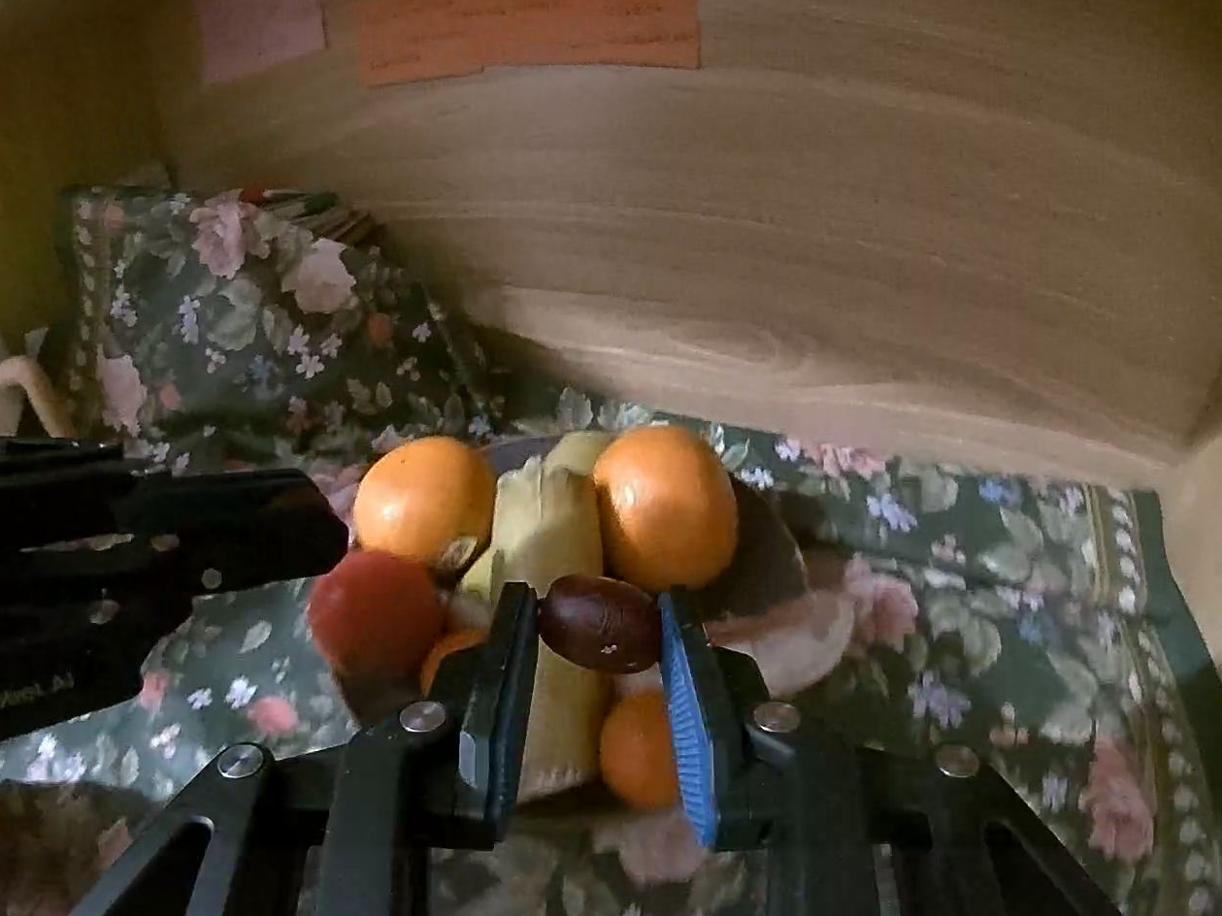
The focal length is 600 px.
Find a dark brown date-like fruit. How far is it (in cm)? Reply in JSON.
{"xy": [600, 624], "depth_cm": 11.3}
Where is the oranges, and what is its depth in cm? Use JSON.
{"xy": [427, 501], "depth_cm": 22.1}
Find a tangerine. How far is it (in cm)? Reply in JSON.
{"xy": [639, 753], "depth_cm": 15.1}
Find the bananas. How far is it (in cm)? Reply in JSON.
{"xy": [556, 525], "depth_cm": 19.3}
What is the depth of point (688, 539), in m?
0.208
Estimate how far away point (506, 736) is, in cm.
7.8
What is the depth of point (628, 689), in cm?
17.7
